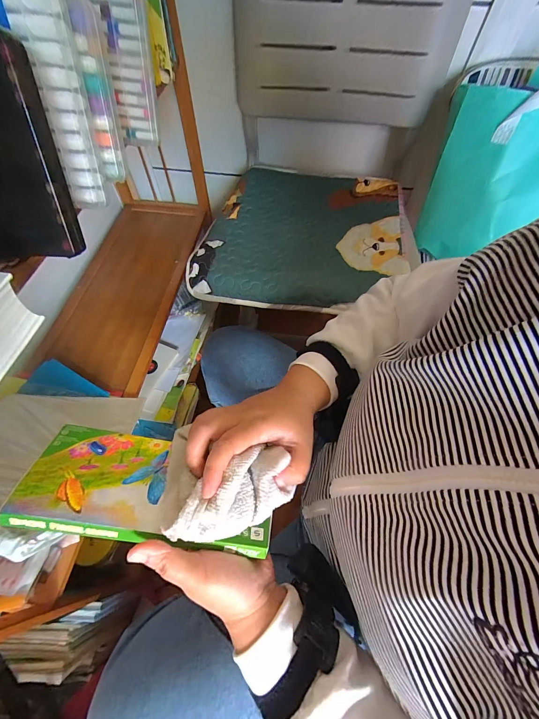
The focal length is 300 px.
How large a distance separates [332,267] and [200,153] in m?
0.468

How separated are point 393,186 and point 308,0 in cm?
33.7

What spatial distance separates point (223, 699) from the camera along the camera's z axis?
322 mm

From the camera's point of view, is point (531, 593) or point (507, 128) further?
point (507, 128)

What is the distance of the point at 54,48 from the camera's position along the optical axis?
256 millimetres

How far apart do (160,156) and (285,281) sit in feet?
1.762

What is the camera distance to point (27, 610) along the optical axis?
13.96 inches

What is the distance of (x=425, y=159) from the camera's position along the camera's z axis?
68.9 cm

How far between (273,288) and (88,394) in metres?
0.390

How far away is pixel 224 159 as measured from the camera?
756 millimetres

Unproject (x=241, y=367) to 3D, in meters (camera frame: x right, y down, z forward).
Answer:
(-0.050, 0.015, 0.535)

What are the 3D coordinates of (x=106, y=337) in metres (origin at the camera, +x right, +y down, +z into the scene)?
(-0.350, -0.048, 0.633)

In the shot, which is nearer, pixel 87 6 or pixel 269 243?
pixel 87 6

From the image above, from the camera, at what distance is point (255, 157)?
71.1cm

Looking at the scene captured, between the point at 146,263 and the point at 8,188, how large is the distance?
0.513 meters

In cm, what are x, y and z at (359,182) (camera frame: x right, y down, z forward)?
(20.5, -40.2, 67.2)

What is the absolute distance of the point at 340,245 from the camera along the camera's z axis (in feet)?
1.957

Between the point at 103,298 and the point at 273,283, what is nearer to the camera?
the point at 273,283

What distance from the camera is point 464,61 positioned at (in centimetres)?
53.4

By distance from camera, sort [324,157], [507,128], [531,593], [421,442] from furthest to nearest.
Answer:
[324,157] → [507,128] → [421,442] → [531,593]

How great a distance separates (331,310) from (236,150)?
0.538m

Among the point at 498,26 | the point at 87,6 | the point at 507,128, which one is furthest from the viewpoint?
the point at 498,26

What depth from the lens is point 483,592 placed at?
14.3 cm
